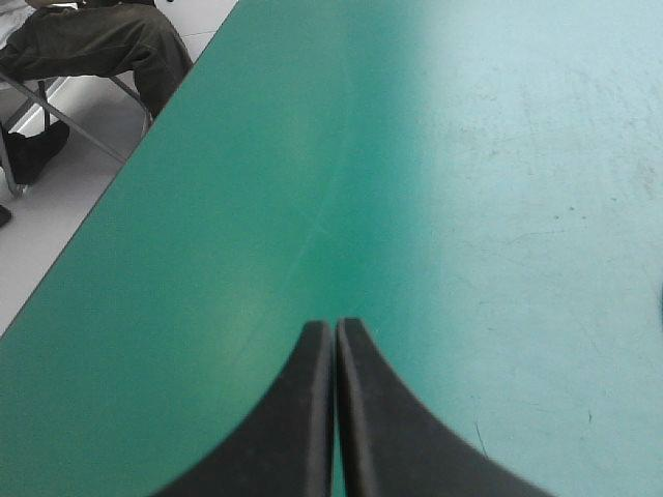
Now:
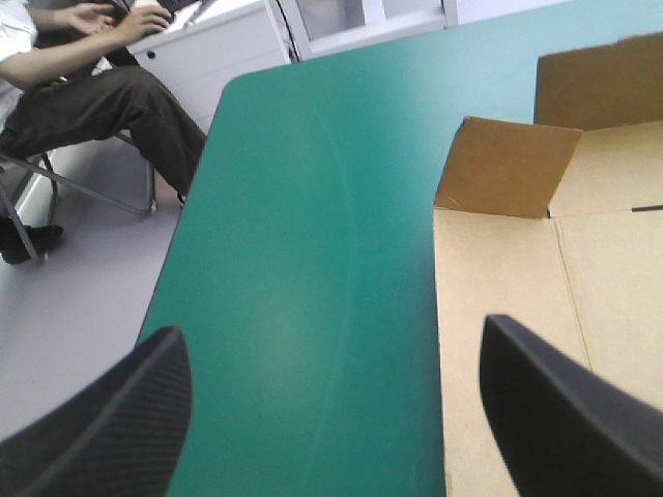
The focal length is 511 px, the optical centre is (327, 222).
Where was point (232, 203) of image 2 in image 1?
[225, 86]
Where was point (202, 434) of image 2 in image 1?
[150, 271]
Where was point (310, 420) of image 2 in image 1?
[270, 269]
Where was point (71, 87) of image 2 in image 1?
[83, 15]
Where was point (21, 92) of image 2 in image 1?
[31, 11]
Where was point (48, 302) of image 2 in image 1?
[17, 235]
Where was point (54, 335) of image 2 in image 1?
[17, 267]
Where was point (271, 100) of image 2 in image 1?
[284, 11]
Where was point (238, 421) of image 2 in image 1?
[192, 264]
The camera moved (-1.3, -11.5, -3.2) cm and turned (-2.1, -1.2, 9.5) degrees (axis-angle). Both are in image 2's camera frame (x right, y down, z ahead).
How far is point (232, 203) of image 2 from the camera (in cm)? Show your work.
In image 1: (225, 86)
Lens distortion: small
Without the rotation = (225, 86) rotated by (2.1, 1.2, -9.5) degrees = (212, 84)
Disparity in y = 84 - 203 = -119 px
Pixels from centre = 84 - 222 = -138 px
Depth = (focal length * move down - pixels from centre * move ahead) / disparity = (511 * (-11.5) - (-138) * (-3.2)) / (-119) = (-5876.5 - 441.6) / (-119) = -6318.1 / (-119) = 53.1 cm
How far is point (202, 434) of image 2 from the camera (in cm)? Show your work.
In image 1: (150, 271)
Lens distortion: small
Without the rotation = (150, 271) rotated by (2.1, 1.2, -9.5) degrees = (171, 279)
Disparity in y = 279 - 434 = -155 px
Pixels from centre = 279 - 222 = 57 px
Depth = (focal length * move down - pixels from centre * move ahead) / disparity = (511 * (-11.5) - 57 * (-3.2)) / (-155) = (-5876.5 - (-182.4)) / (-155) = -5694.1 / (-155) = 36.7 cm
